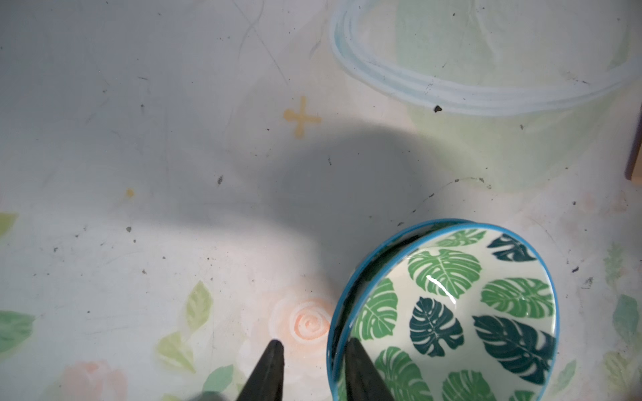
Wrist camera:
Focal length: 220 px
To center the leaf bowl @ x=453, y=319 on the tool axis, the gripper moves 0.09 m right and 0.04 m down.
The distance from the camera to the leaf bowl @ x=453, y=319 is 0.15 m.
